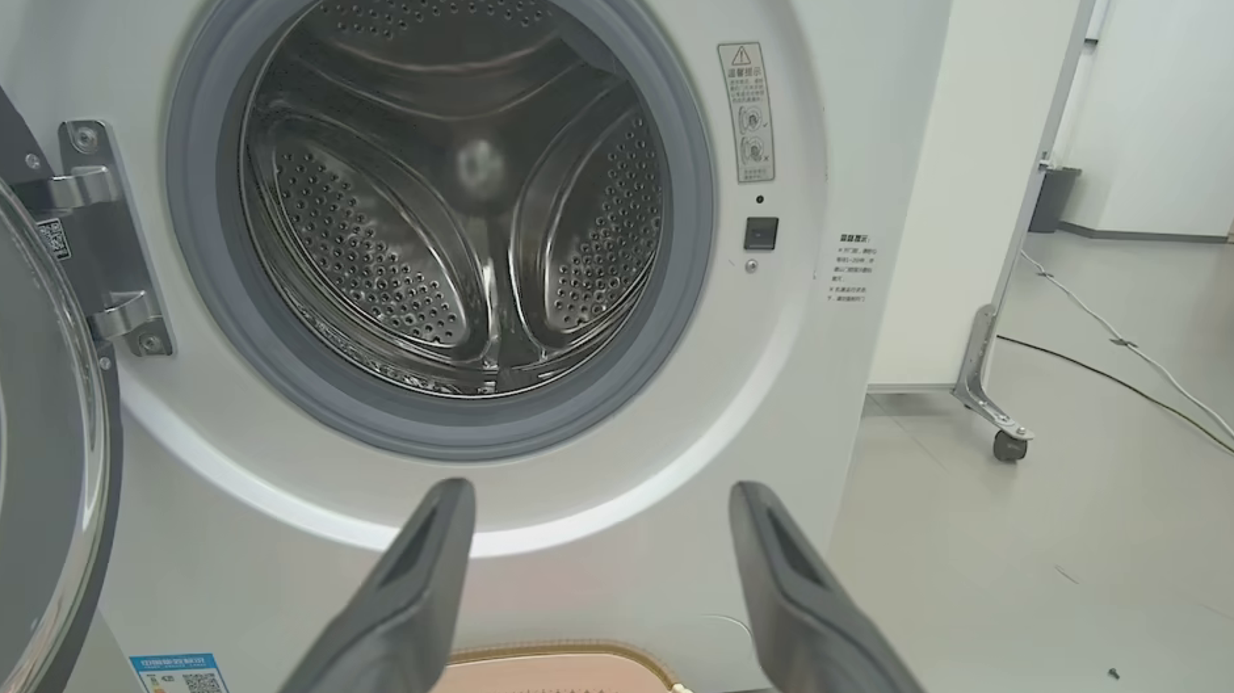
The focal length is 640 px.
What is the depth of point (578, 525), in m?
0.498
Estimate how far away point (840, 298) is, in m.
0.432
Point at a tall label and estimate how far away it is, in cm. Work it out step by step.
Position in the image: (744, 110)
Opposite edges: (739, 43), (760, 181)
Apparent size = √((760 − 739)² + (181 − 43)²) = 140 px
True size ≈ 7.7 cm
Depth = focal length × true size ÷ apparent size = 640 × 7.7 ÷ 140 = 35.2 cm
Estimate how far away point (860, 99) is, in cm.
36.6
